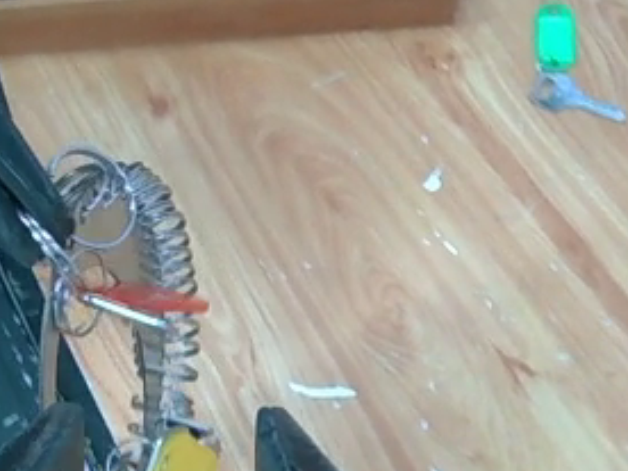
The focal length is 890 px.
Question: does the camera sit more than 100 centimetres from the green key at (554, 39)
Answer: Nope.

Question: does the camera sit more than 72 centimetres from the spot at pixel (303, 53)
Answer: Nope.

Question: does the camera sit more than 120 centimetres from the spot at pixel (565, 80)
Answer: Nope.

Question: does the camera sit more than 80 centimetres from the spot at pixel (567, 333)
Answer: Nope.

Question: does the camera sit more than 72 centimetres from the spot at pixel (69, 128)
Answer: Nope.

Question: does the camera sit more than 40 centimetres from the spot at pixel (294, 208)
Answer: Yep.

